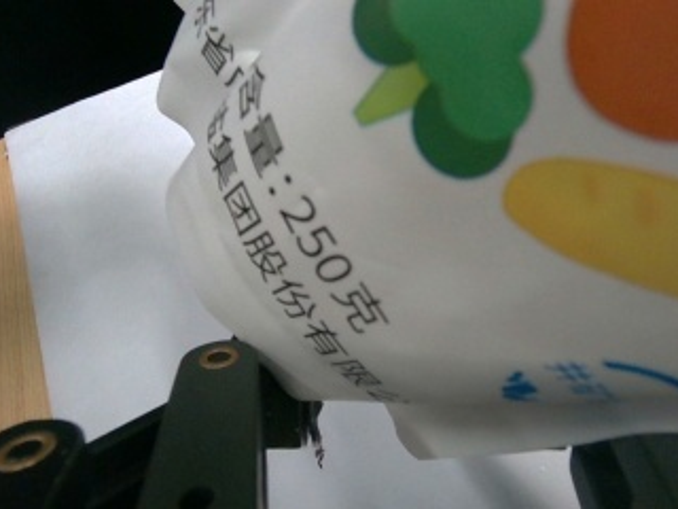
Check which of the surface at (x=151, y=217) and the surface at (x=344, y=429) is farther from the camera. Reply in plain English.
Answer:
Between the surface at (x=151, y=217) and the surface at (x=344, y=429), the more distant from the lens is the surface at (x=151, y=217).
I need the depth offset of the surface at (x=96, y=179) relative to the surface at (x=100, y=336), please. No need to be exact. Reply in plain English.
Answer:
Measured from the camera, the surface at (x=96, y=179) sits behind the surface at (x=100, y=336) by 3 in.
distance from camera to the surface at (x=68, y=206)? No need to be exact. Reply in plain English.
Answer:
The image puts the surface at (x=68, y=206) at a depth of 10 in.
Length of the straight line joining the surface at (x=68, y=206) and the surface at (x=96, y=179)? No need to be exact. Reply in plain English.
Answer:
The actual distance between the surface at (x=68, y=206) and the surface at (x=96, y=179) is close to 1 in.
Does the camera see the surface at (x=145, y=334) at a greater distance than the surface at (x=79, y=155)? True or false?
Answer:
false
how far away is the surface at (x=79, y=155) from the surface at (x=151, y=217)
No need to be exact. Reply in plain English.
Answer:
Going straight from the surface at (x=151, y=217) to the surface at (x=79, y=155) covers 4 in.
